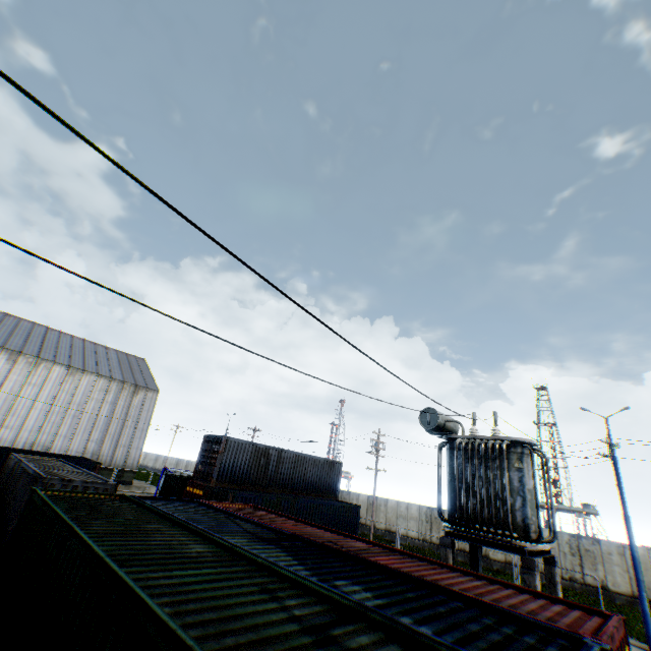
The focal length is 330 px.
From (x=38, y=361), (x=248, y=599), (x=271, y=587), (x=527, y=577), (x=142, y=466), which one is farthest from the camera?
(x=142, y=466)

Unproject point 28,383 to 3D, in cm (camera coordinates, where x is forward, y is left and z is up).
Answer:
(3309, 3015, -595)

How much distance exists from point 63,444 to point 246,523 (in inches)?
1350

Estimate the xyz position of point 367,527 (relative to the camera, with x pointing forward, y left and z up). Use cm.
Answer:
(3388, -439, -2101)

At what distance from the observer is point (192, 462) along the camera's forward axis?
62625mm

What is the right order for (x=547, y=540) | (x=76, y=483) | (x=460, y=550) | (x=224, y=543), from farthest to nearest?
(x=460, y=550) > (x=76, y=483) > (x=547, y=540) > (x=224, y=543)

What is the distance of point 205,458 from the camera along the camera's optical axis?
21.8 meters

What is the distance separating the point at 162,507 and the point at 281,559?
5786 millimetres

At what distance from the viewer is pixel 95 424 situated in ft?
118

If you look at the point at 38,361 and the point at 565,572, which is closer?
the point at 565,572

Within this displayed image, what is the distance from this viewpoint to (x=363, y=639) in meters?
3.76

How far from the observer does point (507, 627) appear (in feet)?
16.1

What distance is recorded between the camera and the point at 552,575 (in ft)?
30.7

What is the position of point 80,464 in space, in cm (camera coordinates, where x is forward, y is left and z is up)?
(2366, 1778, -1009)

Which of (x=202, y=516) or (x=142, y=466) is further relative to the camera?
(x=142, y=466)

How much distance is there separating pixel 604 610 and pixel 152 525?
9.59m

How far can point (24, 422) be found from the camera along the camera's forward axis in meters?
31.8

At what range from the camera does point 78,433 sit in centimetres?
3456

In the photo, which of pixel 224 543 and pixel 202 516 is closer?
pixel 224 543

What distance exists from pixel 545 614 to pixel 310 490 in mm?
22004

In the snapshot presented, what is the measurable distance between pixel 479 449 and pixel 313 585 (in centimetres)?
776

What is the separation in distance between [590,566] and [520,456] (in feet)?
69.9

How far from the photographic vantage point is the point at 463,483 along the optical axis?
10094mm
